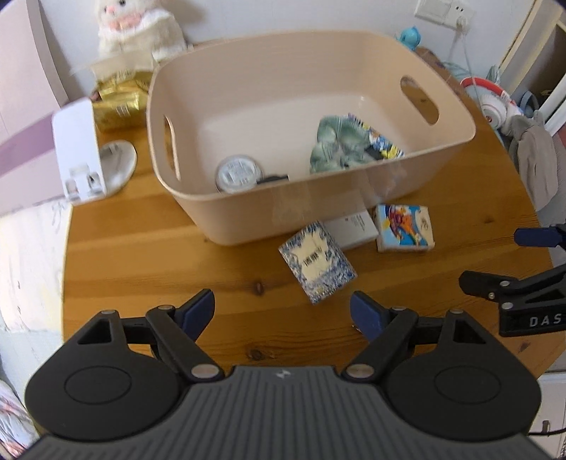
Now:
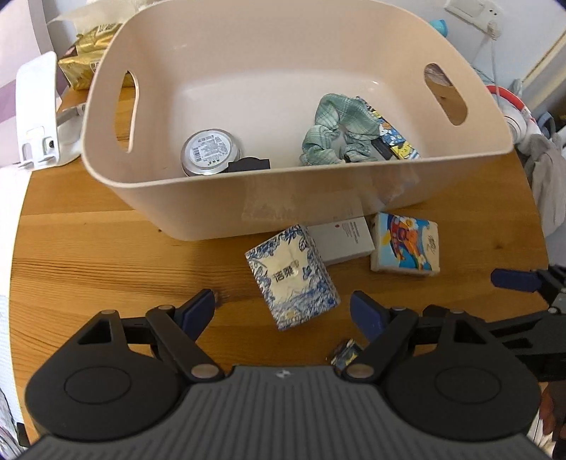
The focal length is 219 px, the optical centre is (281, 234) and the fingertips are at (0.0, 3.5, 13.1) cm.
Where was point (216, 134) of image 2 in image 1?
[240, 159]
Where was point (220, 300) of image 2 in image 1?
[262, 289]
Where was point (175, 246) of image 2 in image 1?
[220, 251]
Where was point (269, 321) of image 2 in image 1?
[303, 300]
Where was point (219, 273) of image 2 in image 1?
[259, 267]
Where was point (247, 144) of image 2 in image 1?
[266, 165]
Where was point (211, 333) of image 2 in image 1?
[257, 316]
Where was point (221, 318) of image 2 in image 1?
[265, 302]
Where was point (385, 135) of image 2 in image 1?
[375, 143]
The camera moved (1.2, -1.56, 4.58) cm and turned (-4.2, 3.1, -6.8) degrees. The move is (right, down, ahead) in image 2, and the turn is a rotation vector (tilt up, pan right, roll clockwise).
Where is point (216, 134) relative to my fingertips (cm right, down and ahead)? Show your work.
Match in image 1: (240, 159)
Lens distortion: too large to triangulate
Estimated depth ≈ 15.6 cm
Right of the camera ≈ -5.2 cm
Down from the camera ≈ -8.0 cm
From the fingertips = (right, down, depth) - fingertips = (-5.2, -8.0, 15.6) - (0.0, 3.5, 13.1) = (-5.2, -11.5, 2.5) cm
Between the fingers? no
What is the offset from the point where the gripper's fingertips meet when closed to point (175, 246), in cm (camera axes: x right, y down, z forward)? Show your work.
Match in image 1: (220, 251)
Lens distortion: too large to triangulate
Estimated depth ≈ 15.3 cm
Right of the camera ≈ -8.0 cm
Down from the camera ≈ 0.9 cm
From the fingertips = (right, down, depth) - fingertips = (-8.0, 0.9, 15.3) - (0.0, 3.5, 13.1) = (-8.0, -2.6, 2.2) cm
Between the fingers? no
